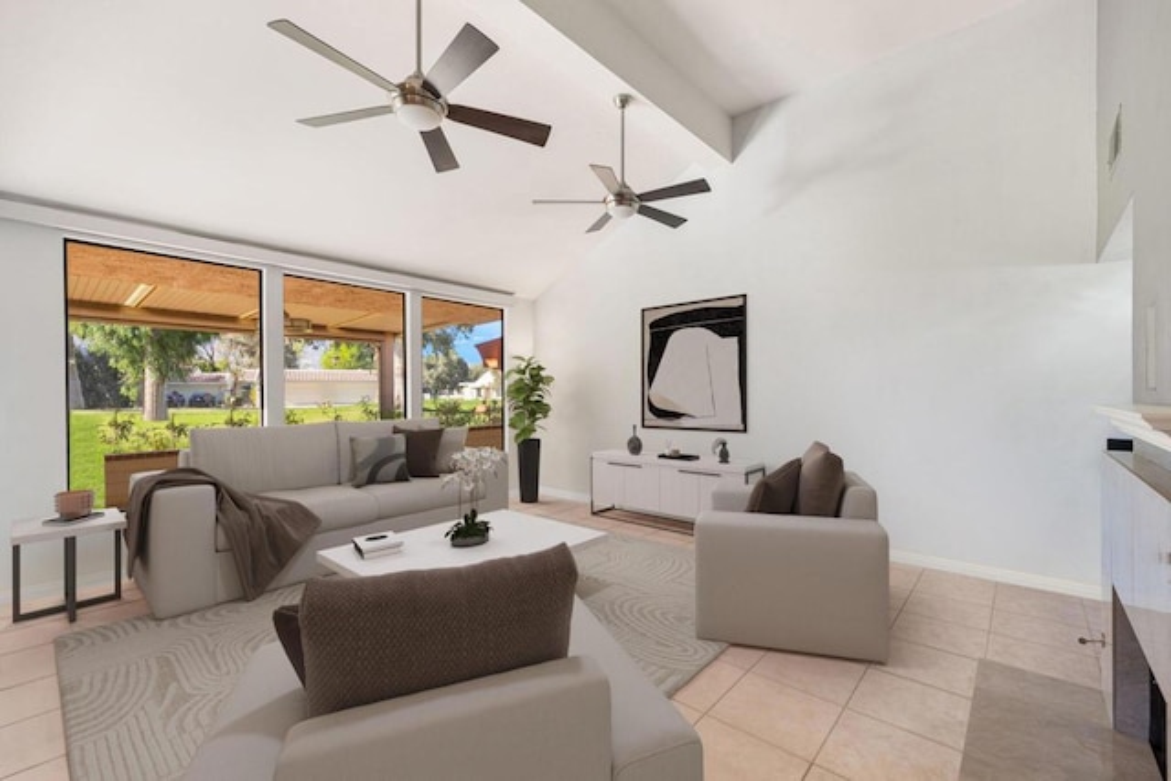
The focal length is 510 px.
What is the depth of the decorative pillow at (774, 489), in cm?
262.9
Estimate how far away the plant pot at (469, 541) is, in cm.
278.3
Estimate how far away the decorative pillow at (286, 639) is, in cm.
101.3
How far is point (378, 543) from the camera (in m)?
2.688
